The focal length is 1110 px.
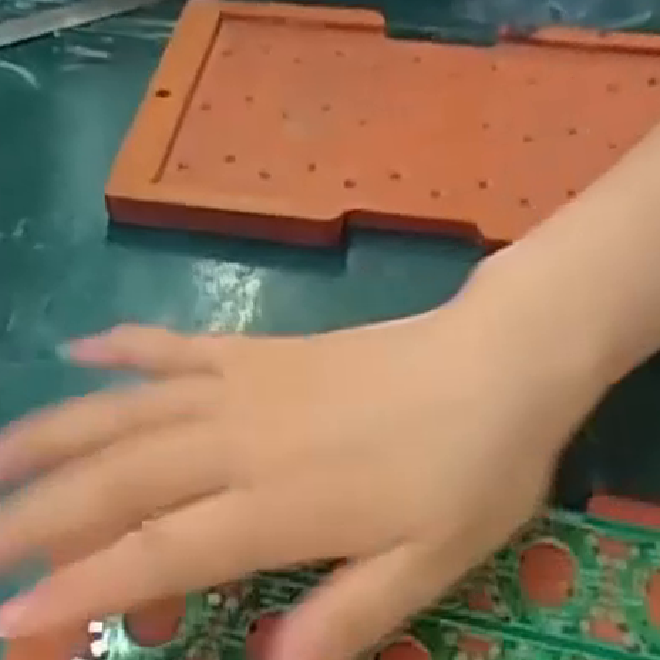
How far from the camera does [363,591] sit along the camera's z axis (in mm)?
274

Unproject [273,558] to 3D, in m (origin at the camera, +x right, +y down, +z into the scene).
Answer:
(-0.014, 0.055, 0.276)

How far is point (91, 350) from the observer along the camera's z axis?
0.319 metres

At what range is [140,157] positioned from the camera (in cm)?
43.6

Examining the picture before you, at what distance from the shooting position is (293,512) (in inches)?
10.92

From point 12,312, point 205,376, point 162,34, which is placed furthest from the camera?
point 162,34

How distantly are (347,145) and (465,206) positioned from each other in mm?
57

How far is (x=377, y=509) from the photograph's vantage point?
281 millimetres

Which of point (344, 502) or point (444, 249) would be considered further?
point (444, 249)

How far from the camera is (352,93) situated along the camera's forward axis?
18.31 inches

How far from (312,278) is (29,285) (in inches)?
4.19

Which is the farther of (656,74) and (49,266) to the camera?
(656,74)

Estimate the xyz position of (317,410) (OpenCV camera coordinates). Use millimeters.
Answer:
(-3, 21, 290)

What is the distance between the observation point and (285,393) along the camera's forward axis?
297mm

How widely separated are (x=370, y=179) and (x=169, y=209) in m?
0.080

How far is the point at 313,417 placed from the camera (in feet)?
0.948

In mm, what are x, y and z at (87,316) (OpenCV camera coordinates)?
(-87, -5, 397)

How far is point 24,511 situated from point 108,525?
21 millimetres

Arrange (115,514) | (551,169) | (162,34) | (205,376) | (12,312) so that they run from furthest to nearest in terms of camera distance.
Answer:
(162,34) → (551,169) → (12,312) → (205,376) → (115,514)

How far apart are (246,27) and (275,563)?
0.296 meters

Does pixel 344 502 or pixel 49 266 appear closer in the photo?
pixel 344 502

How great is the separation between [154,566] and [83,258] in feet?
0.586

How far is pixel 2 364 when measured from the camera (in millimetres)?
381
